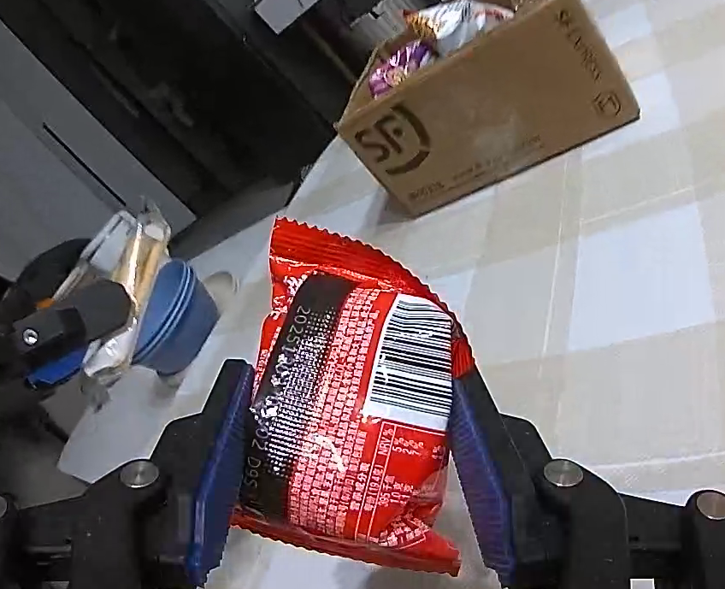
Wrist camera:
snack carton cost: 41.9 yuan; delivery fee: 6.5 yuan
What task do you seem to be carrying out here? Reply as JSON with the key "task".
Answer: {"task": "picking up and moving a packaged snack"}
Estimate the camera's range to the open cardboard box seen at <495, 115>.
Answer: I'd say 14.1in.
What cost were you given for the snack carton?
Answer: The snack carton costs 41.9 yuan.
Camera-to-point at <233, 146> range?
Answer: Maybe 114.2in.
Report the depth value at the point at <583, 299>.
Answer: I'd estimate 10.6in.
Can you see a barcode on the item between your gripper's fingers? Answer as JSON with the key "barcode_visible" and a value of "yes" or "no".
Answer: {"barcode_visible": "yes"}
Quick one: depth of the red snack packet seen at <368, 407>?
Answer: Its depth is about 4.5in.
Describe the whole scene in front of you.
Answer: Your gripper is holding a red packet with a barcode and printed text above a table with a pale checked covering. An open cardboard box marked SF, with colourful packets inside, sits towards the far side of the table. To the left there are blue containers and some clear plastic packaging.
